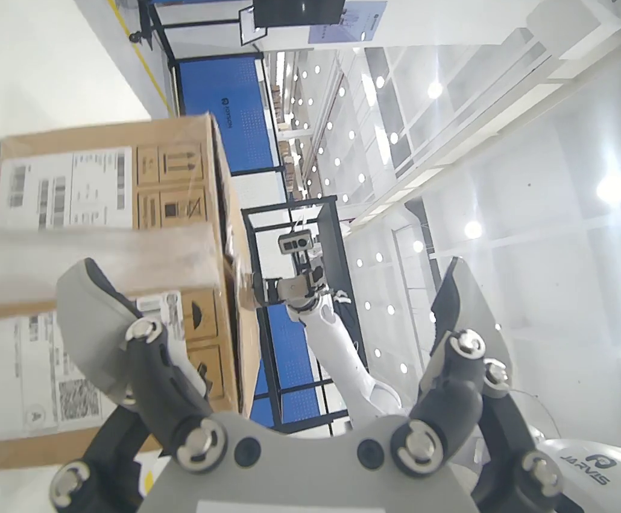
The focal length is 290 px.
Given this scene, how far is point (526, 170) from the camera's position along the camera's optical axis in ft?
14.569

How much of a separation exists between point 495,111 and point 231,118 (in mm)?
3784

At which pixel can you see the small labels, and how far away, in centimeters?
[70,187], 19.9 centimeters

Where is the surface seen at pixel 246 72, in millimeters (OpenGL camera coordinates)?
(-772, 2232, -3387)

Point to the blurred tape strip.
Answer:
(61, 264)

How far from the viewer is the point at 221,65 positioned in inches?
132.53

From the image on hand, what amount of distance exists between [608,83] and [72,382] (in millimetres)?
5776

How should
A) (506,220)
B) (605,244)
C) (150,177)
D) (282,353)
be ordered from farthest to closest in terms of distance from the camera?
1. (506,220)
2. (605,244)
3. (282,353)
4. (150,177)

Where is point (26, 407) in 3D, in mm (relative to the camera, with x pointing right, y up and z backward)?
(-171, -91, -162)

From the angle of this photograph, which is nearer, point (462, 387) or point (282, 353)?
point (462, 387)

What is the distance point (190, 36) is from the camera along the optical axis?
302.5 centimetres

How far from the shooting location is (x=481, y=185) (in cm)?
498.9

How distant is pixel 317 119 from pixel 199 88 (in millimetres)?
3275

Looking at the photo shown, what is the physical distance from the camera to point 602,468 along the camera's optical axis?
332mm

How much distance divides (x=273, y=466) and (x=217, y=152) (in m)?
0.223

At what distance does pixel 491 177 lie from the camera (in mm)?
4864

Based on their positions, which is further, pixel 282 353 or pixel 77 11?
pixel 282 353

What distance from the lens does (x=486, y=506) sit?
67 mm

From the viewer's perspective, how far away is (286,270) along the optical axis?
317.0cm
